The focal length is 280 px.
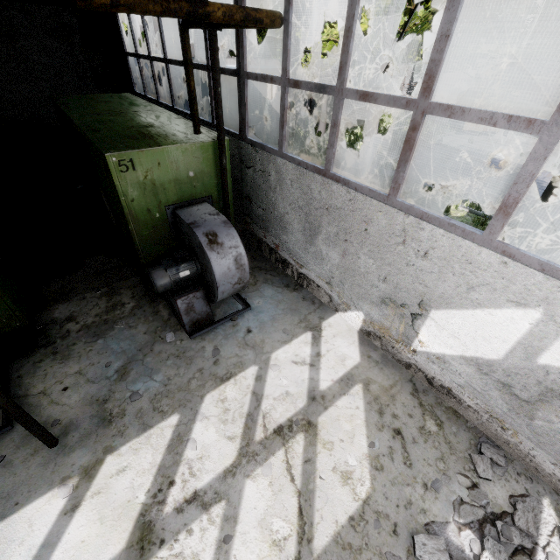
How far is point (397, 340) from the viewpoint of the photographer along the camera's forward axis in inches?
192

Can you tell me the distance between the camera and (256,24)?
263 cm

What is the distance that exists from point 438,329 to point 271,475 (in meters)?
3.11

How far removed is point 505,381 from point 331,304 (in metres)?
3.09

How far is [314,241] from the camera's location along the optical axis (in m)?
5.68

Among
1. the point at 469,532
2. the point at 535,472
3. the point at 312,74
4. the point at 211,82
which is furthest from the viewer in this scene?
the point at 312,74

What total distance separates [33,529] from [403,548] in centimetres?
419

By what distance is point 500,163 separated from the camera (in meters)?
15.6

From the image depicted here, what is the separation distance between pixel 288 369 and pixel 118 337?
3.21 meters

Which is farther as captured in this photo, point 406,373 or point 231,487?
point 406,373

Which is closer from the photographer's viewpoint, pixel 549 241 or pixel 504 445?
pixel 504 445

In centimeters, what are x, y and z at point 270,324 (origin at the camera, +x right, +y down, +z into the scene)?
(-19, 89, 564)

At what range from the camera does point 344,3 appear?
7977 mm

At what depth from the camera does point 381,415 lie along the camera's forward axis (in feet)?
14.2

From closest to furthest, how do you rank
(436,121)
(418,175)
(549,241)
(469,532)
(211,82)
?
(469,532) → (211,82) → (549,241) → (418,175) → (436,121)

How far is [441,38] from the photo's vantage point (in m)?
2.92

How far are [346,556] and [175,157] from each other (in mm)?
5873

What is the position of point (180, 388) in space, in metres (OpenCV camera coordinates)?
(-1.60, 1.74, 4.52)

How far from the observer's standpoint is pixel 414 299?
4.31m

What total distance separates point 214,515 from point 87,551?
4.43 feet

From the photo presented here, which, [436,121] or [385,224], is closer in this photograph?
[385,224]

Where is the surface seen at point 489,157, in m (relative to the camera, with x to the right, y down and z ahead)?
(12.29, -7.21, 16.42)

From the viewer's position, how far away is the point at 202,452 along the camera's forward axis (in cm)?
382
